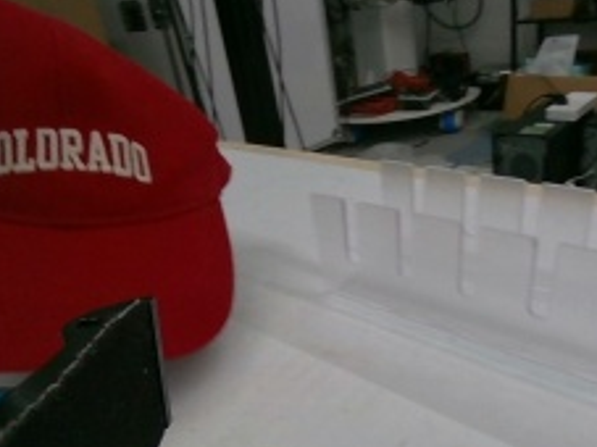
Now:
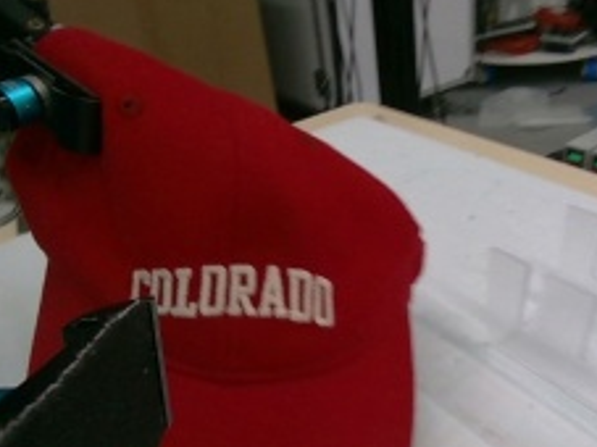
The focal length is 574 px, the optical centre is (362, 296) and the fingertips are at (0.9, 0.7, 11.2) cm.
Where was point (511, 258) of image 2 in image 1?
[330, 201]
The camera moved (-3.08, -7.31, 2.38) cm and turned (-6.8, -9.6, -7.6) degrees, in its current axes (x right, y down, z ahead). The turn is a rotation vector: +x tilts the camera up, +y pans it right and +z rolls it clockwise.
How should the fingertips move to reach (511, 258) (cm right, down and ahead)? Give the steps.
Same point in image 1: (330, 201)
Lens distortion: small
With the camera's turn undone = (330, 201) rotated by (6.8, 9.6, 7.6) degrees = (445, 131)
Disparity in y = 131 − 258 = -127 px
Pixels from centre = 131 − 296 = -165 px
Depth = (focal length × move down − pixels from centre × move ahead) ÷ disparity = (574 × (-7.31) − (-165) × 2.38) ÷ (-127) = (-4195.94 − (-392.7)) ÷ (-127) = -3803.24 ÷ (-127) = 29.9 cm
Right of the camera = (x − centre x) × depth ÷ focal length = (511 − 362) × 29.9 ÷ 574 = 7.8 cm
Down from the camera = (y − centre y) × depth ÷ focal length = (258 − 296) × 29.9 ÷ 574 = -2.0 cm
From the fingertips = (right, down, depth) − fingertips = (7.8, -2.0, 29.9) − (0.9, 0.7, 11.2) = (6.9, -2.7, 18.7) cm
Between the fingers? no
